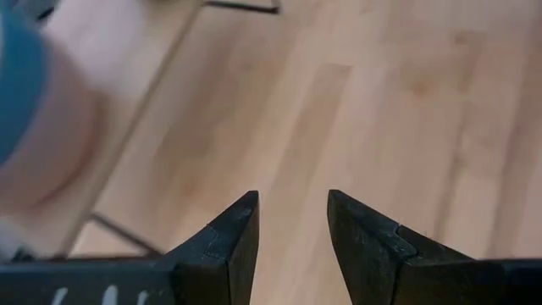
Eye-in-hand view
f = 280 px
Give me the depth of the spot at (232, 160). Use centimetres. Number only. 37.3
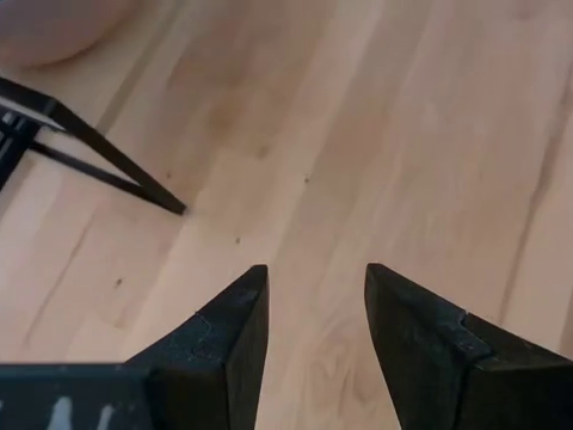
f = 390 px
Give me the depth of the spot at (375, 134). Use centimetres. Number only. 36.9
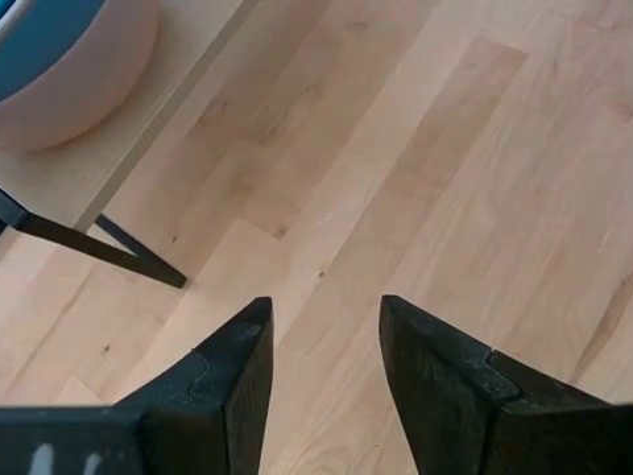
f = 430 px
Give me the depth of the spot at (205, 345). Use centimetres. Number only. 7.4
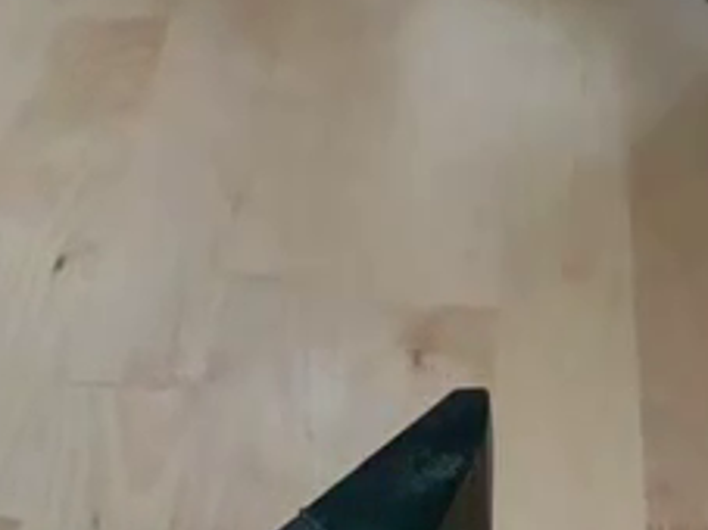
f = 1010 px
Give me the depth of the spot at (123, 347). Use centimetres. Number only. 35.1
